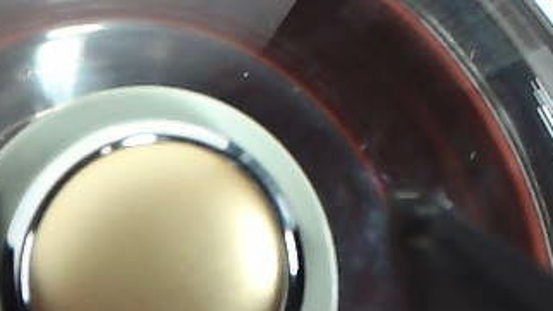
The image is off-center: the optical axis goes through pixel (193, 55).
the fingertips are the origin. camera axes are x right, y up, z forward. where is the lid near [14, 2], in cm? [-4.8, 4.1, 7.7]
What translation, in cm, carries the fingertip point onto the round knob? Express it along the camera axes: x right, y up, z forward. [-0.5, -0.2, -1.6]
